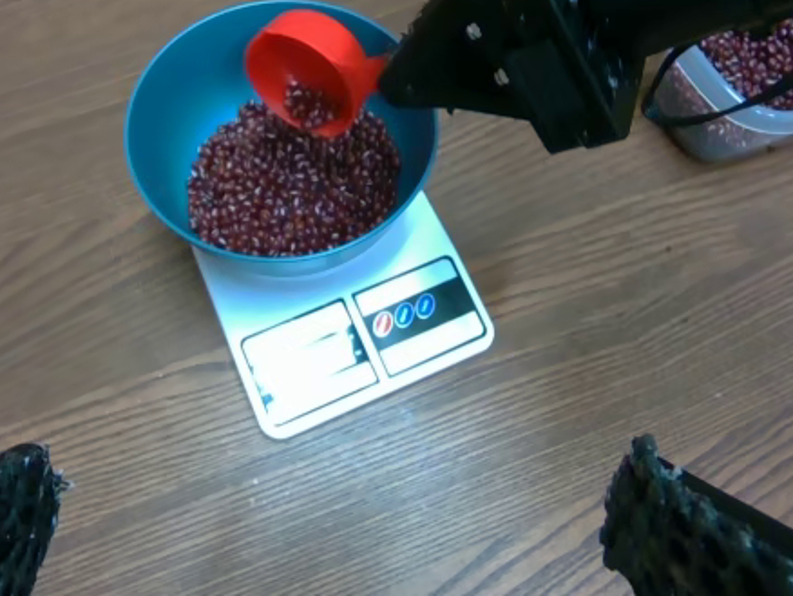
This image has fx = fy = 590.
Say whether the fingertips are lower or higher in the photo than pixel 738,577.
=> The fingertips are higher in the photo.
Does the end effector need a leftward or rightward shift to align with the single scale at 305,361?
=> I'd say left.
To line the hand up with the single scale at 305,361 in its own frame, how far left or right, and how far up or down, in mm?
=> Go 23 millimetres to the left and 129 millimetres down.
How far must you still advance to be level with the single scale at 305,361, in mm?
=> The single scale at 305,361: 219 millimetres.
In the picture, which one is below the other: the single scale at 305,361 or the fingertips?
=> In the picture, the fingertips are below the single scale at 305,361.
